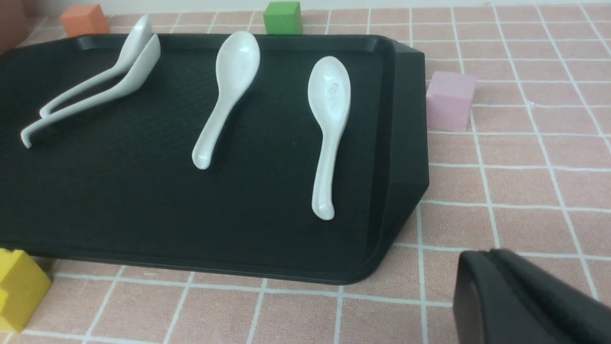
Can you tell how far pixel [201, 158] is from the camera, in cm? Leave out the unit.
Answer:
34.1
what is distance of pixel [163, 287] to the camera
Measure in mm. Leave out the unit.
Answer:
275
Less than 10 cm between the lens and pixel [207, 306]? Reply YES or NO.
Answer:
NO
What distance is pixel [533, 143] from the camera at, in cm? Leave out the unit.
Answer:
34.7
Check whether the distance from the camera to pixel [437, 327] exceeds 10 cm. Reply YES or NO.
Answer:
YES
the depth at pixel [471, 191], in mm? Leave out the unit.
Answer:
313
